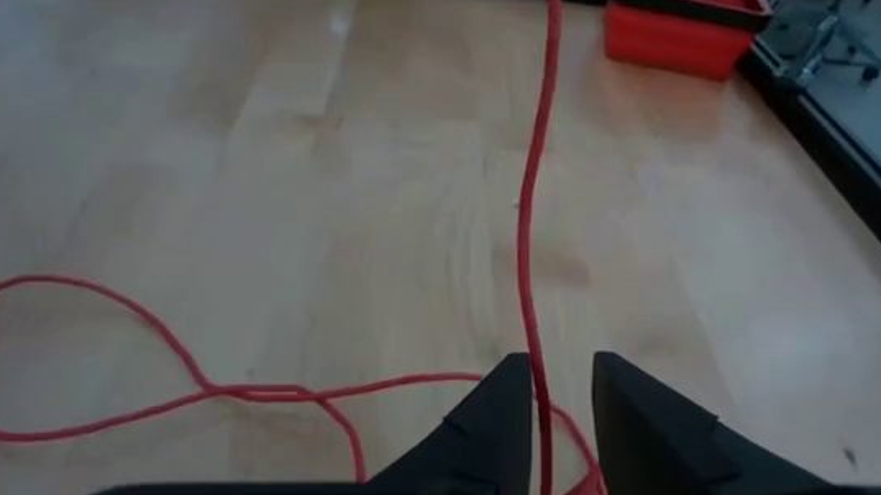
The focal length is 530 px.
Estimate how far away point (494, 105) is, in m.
0.323
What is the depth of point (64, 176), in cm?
22.9
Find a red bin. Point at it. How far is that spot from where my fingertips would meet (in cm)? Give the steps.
Where the fingertips would meet: pixel (563, 374), depth ≈ 10.9 cm
Red bin: pixel (680, 28), depth ≈ 37.0 cm
Forward = object depth - fingertip depth = 37.0 - 10.9 = 26.1 cm
Right of the fingertips ≈ 10.7 cm
Down from the fingertips ≈ -19.7 cm
Total distance = √(forward² + right² + down²) = √(26.1² + 10.7² + (-19.7)²) = 34.4 cm
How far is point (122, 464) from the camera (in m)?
0.152
